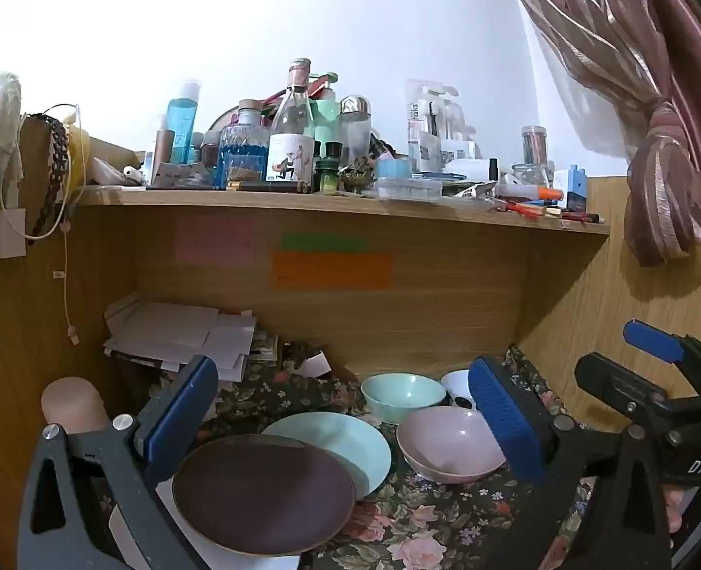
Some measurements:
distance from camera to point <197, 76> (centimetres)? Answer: About 40.0 cm.
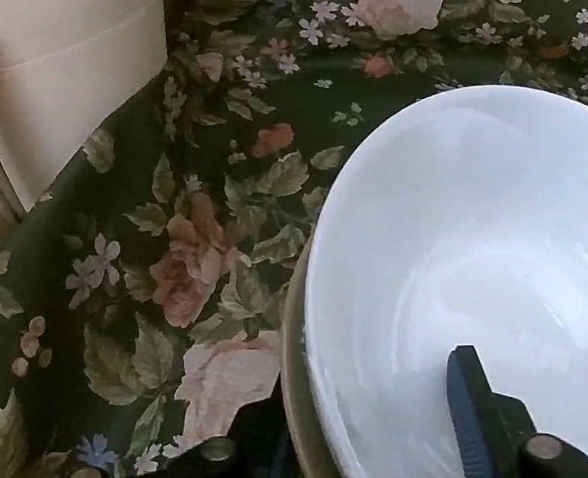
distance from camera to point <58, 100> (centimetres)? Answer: About 13.0 cm.
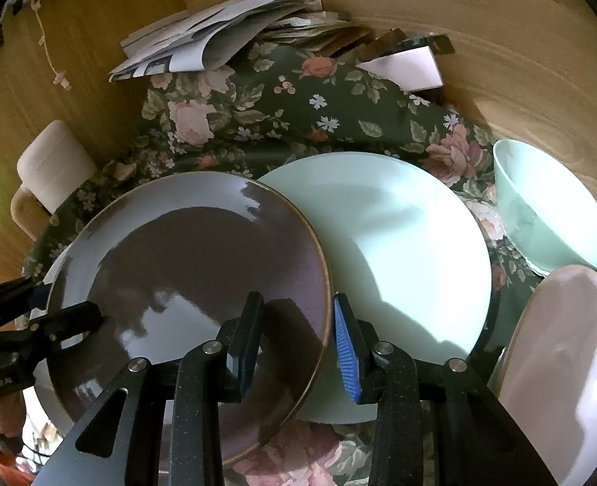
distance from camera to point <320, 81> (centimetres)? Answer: About 14.4 cm.
